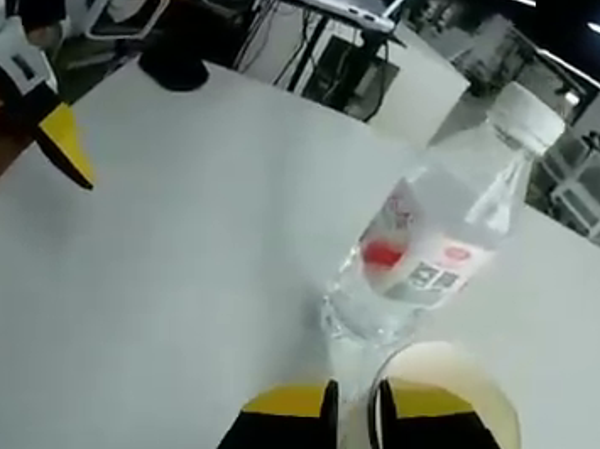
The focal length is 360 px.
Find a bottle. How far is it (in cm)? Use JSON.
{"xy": [438, 230], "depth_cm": 14.8}
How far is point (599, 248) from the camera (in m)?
0.752
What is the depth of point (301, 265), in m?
0.250
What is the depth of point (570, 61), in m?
4.001
